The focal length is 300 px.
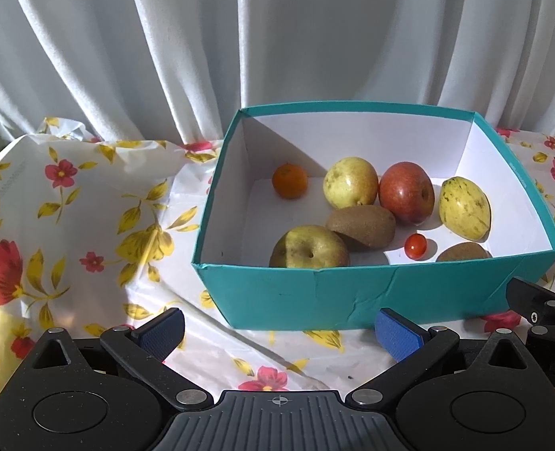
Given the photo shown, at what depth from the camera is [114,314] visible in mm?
281

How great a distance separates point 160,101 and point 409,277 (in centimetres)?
43.2

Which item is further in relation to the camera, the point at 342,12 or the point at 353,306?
the point at 342,12

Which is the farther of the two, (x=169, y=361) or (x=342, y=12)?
(x=342, y=12)

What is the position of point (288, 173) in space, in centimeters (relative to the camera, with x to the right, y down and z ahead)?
(1.2, -6.0, 34.3)

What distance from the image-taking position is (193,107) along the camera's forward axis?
15.71 inches

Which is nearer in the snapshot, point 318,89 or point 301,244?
point 301,244

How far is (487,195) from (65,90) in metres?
0.62

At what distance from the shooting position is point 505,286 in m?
0.19

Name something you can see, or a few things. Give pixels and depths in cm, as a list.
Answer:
- red apple (406, 193): 28.2 cm
- cherry tomato (415, 246): 27.7 cm
- flowered plastic cloth (58, 214): 29.5 cm
- green apple (310, 247): 24.8 cm
- yellow pear (351, 181): 30.1 cm
- teal box (357, 293): 19.1 cm

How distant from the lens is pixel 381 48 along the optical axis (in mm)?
374

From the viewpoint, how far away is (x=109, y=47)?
1.103 feet

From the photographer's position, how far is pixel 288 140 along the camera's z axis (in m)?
0.34

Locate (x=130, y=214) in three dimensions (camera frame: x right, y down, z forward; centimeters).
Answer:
(-19.2, -1.5, 35.6)

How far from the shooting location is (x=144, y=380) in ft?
0.21

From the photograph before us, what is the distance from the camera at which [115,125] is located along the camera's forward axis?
39.7 centimetres

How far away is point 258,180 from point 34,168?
0.30 metres

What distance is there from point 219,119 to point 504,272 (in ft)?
1.35
